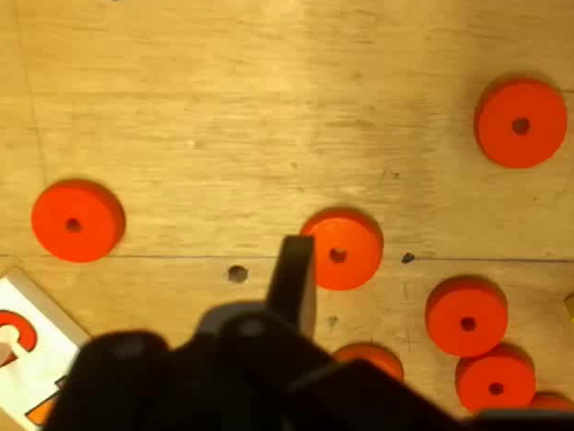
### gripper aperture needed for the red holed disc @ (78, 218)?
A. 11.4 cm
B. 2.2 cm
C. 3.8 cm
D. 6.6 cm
C.

